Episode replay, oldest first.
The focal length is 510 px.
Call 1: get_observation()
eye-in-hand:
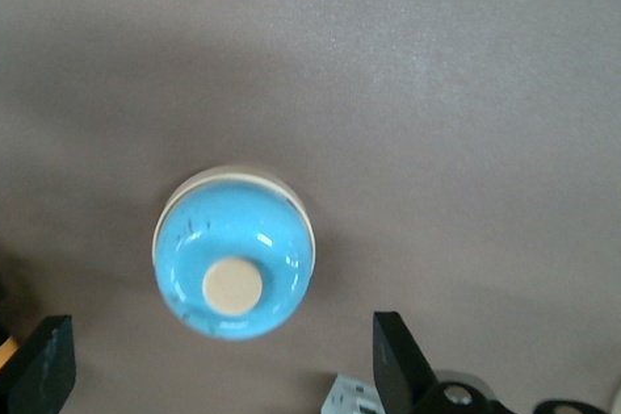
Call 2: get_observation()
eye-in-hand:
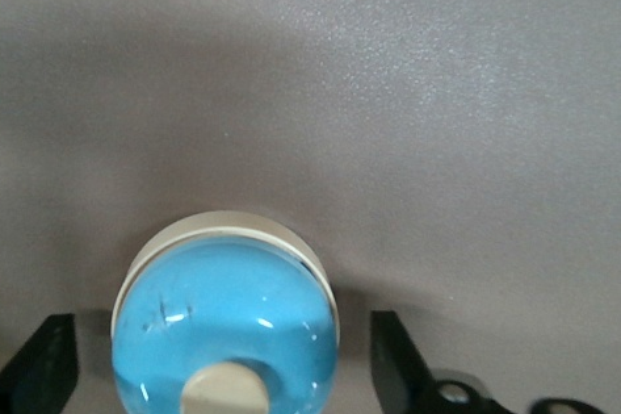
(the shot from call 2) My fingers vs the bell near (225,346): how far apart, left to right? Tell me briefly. 3 mm right, more or less.
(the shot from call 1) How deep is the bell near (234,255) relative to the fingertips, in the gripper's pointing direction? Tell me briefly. It's 11 mm.
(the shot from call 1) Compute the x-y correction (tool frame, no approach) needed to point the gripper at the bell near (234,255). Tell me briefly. Correction is 3 mm right and 19 mm up.
